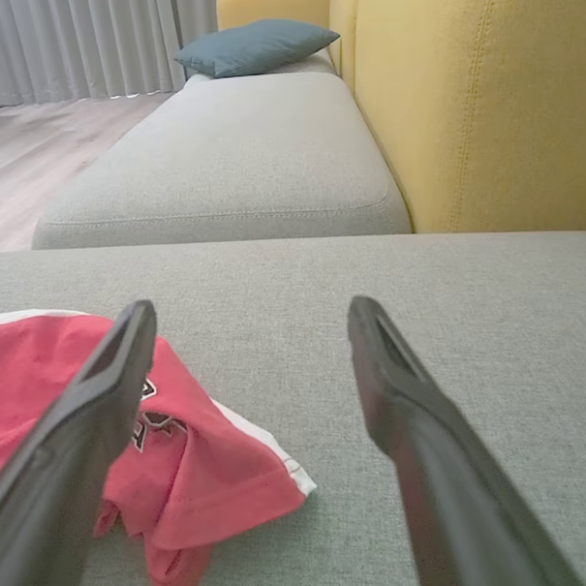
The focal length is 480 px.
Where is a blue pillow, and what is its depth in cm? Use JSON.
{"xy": [246, 49], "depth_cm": 161.9}
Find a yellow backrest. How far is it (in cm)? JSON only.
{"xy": [560, 27], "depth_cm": 44.9}
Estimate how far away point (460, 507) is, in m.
0.06
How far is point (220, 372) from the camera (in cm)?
30.0
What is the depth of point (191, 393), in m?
0.20
